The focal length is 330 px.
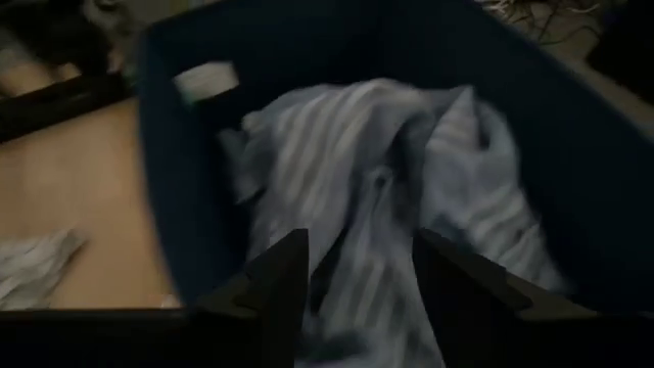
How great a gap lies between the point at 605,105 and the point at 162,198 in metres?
0.312

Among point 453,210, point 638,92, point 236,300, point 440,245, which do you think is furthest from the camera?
point 638,92

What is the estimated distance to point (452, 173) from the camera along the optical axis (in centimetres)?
25.3

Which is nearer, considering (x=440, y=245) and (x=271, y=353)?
(x=271, y=353)

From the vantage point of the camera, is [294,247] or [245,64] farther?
[245,64]

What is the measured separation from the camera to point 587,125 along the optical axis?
0.243 meters

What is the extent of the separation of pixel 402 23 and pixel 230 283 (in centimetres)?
34.8

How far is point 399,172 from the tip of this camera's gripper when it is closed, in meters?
0.178

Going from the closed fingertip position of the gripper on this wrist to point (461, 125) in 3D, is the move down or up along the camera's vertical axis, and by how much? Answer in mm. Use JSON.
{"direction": "up", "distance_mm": 68}

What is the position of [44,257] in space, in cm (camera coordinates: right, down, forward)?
(-37.0, 9.3, 42.5)

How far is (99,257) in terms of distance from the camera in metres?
0.448

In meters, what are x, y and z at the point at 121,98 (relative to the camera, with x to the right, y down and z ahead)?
(-0.368, -0.153, 0.580)

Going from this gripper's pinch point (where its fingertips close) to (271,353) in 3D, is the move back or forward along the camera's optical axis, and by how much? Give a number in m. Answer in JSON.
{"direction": "back", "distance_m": 0.043}

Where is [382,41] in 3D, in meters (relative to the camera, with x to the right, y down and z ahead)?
(0.059, -0.161, 0.370)

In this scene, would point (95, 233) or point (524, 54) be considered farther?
point (95, 233)

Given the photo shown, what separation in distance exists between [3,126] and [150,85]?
1.562 feet

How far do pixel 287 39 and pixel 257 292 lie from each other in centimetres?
32.4

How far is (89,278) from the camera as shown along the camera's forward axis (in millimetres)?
435

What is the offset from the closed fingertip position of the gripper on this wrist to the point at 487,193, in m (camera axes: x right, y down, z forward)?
(0.113, -0.012, 0.150)

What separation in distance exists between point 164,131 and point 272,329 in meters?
0.234

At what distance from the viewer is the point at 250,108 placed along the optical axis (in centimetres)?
36.2

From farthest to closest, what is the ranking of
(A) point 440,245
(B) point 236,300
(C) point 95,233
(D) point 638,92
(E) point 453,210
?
(D) point 638,92 > (C) point 95,233 > (E) point 453,210 > (A) point 440,245 > (B) point 236,300

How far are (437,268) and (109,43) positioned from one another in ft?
2.025

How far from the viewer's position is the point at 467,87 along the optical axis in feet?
0.982

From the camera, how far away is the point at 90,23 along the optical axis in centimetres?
46.6

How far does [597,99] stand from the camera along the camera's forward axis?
0.235 m

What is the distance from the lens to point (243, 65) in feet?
1.077
